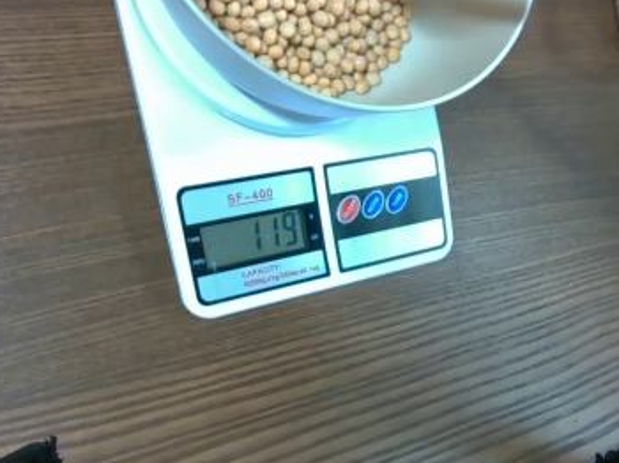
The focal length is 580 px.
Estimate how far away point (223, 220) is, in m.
0.27
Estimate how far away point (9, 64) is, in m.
0.25
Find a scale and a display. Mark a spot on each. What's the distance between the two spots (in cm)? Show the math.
Scale: pixel (305, 197), depth ≈ 28.2 cm
Display: pixel (250, 239), depth ≈ 27.3 cm
Difference in the image plane ≈ 3.3 cm
Depth difference = 28.2 − 27.3 = 0.9 cm
Distance = √(difference in the image plane² + depth difference²) = √(3.3² + 0.9²) = 3.4 cm
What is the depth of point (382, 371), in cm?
32.1
